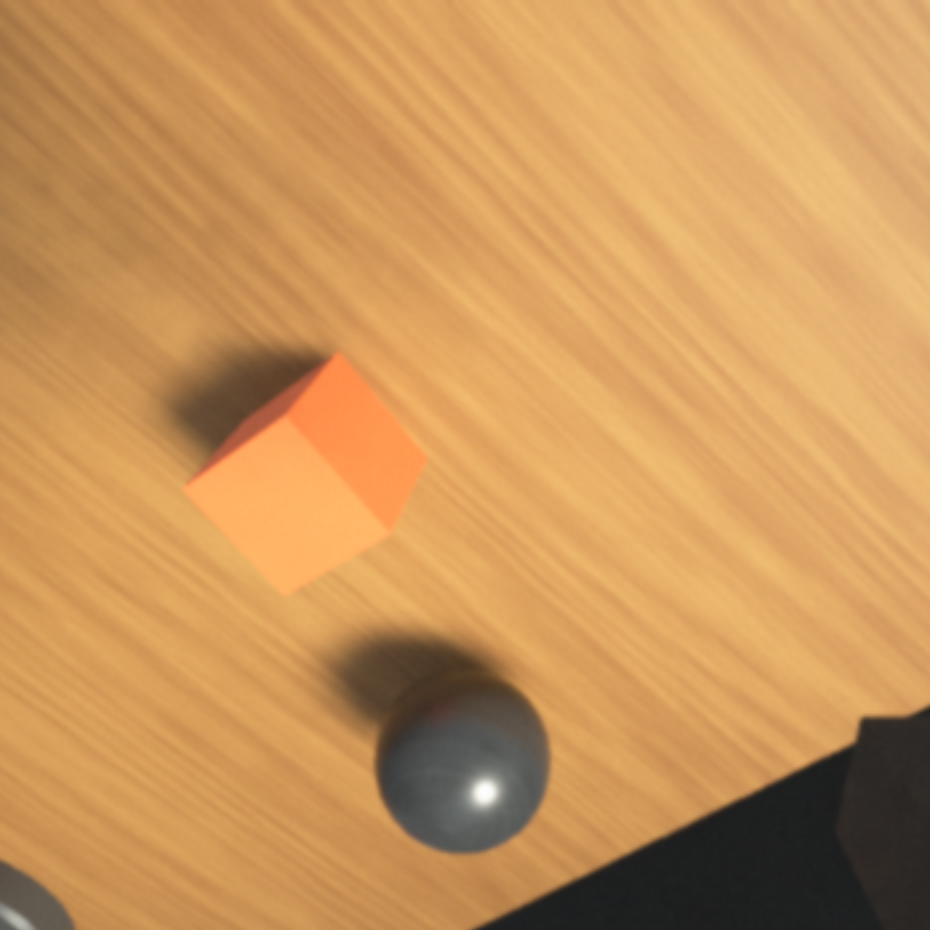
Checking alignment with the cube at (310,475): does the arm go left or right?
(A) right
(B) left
(B) left
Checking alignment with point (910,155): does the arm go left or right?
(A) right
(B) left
(A) right
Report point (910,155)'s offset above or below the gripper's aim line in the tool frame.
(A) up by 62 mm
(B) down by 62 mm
(A) up by 62 mm
